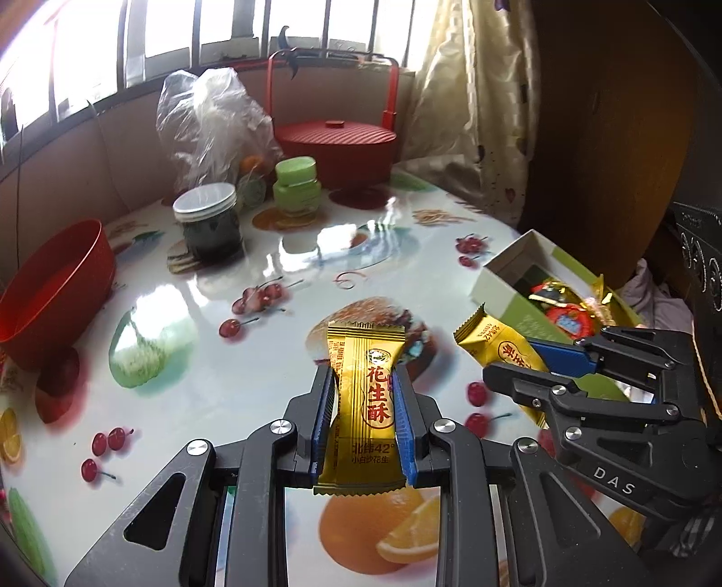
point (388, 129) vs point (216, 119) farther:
Point (388, 129)
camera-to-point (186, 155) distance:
271 mm
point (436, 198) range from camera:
394 mm
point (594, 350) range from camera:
115 mm
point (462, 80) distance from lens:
527 mm
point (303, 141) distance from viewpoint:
342 mm
